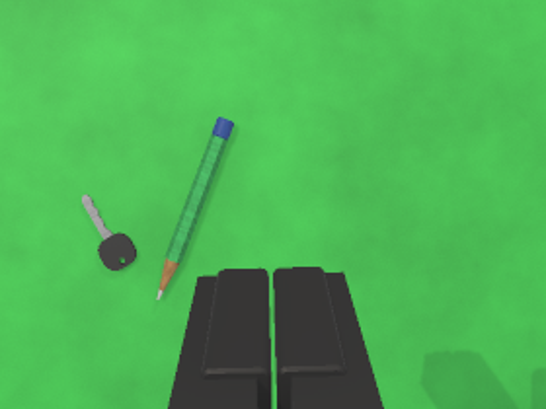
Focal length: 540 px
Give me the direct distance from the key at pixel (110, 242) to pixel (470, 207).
Straight line: 22.6 centimeters.
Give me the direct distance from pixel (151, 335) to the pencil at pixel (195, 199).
Straight line: 9.1 centimeters.
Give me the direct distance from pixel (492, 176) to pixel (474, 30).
Straight line: 9.3 centimeters.
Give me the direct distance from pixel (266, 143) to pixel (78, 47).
Straight line: 12.8 centimeters.
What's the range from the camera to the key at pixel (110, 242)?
About 33.1 centimeters.
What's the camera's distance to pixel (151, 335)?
Around 34.0 centimeters.
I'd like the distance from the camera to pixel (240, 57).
Approximately 33.0 centimeters.
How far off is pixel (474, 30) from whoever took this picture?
Approximately 33.7 centimeters.
